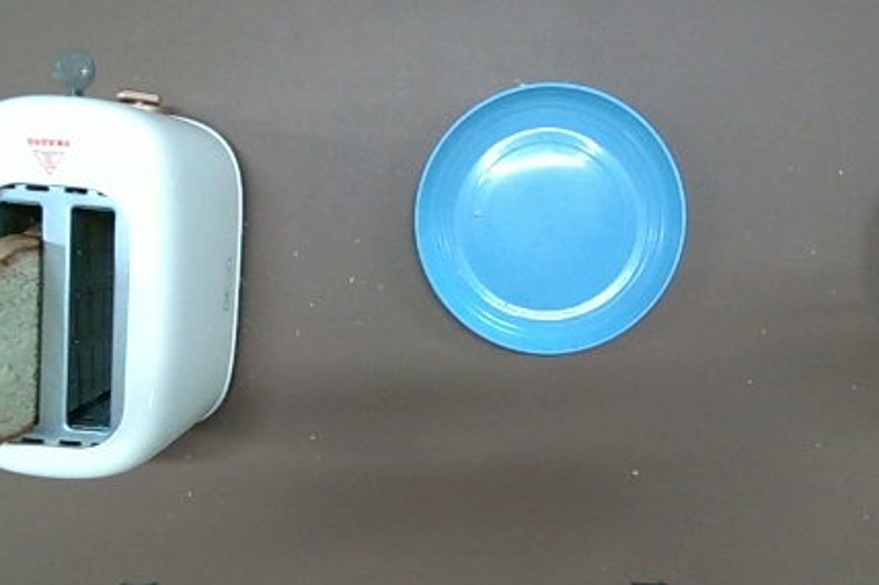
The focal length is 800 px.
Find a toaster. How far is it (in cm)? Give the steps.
Pixel: (128, 187)
Opposite edges: (93, 97), (93, 477)
Span in the image = 477 - 97 = 380 px
True span ≈ 21.8 cm
Distance from the camera = focal length * true span / span in the image = 800 * 21.8 / 380 = 45.9 cm
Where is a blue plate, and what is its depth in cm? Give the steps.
Pixel: (549, 210)
Opposite edges: (550, 83), (550, 354)
Span in the image = 354 - 83 = 271 px
True span ≈ 19.9 cm
Distance from the camera = focal length * true span / span in the image = 800 * 19.9 / 271 = 58.7 cm
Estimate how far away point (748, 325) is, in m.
0.618
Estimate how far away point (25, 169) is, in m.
0.439
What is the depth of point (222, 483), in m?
0.630
